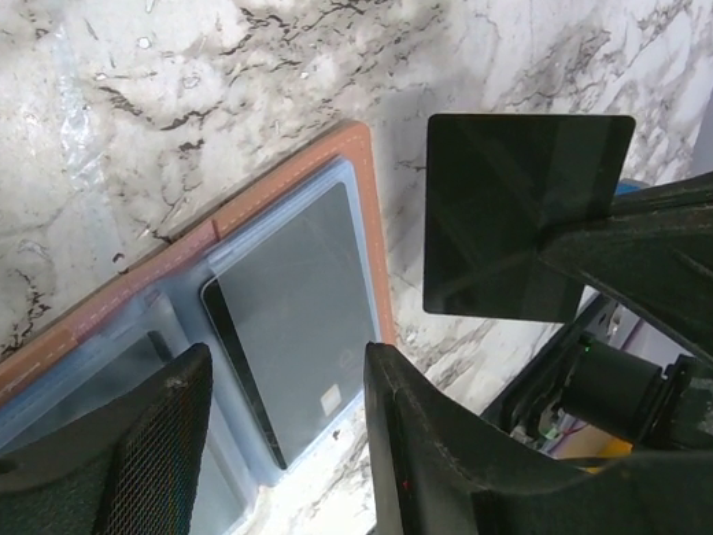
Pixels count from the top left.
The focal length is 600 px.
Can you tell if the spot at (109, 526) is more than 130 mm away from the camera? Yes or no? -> No.
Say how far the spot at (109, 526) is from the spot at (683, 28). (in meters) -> That's roughly 0.476 m.
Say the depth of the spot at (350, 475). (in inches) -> It's about 10.4 in away.
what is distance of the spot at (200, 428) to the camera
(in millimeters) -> 127 mm, roughly.
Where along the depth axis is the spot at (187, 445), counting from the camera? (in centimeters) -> 11.2 cm.
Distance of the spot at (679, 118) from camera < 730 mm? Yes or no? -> Yes.
